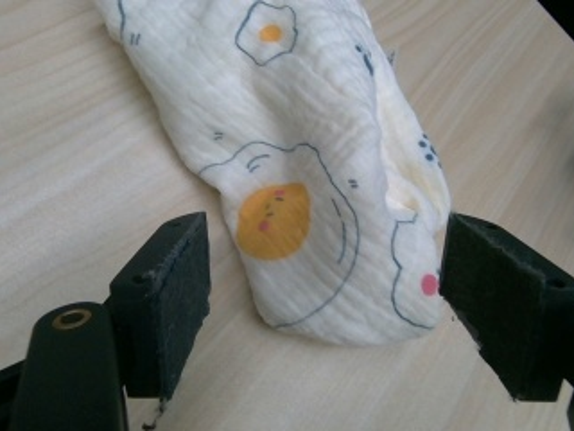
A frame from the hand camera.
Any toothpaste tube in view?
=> nope
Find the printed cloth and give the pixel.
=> 316,169
